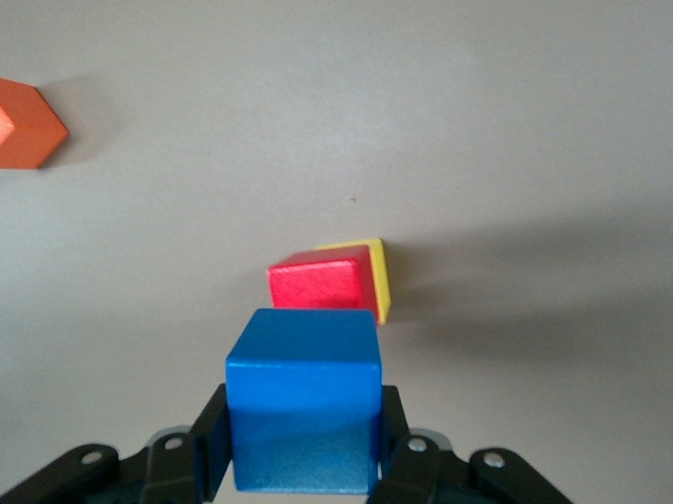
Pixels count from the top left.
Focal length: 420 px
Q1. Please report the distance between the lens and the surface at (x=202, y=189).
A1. about 0.329 meters

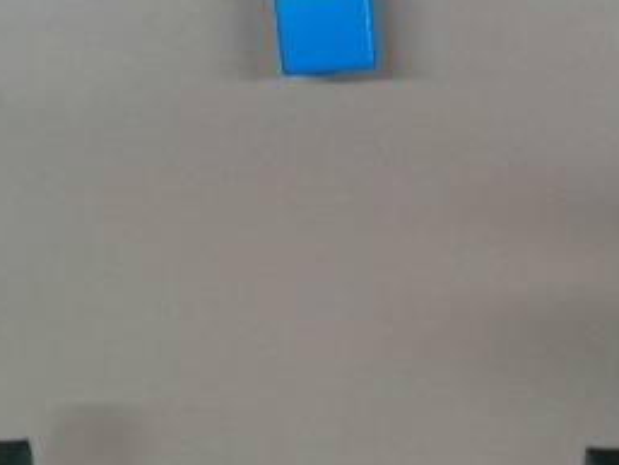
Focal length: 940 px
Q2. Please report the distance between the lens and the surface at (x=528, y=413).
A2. about 0.583 meters

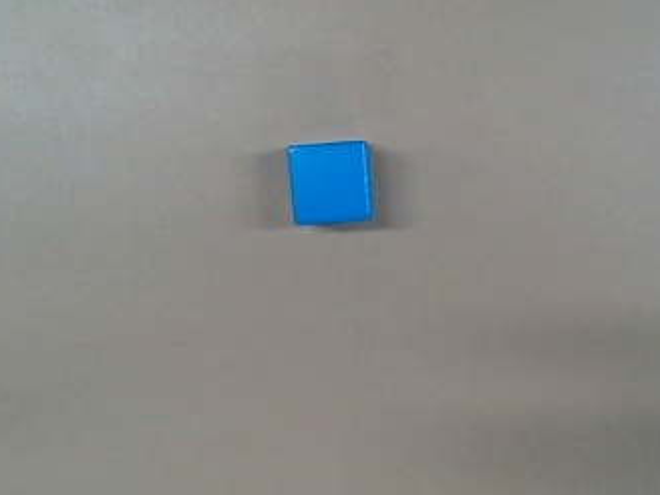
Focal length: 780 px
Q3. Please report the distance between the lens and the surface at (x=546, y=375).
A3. about 0.550 meters

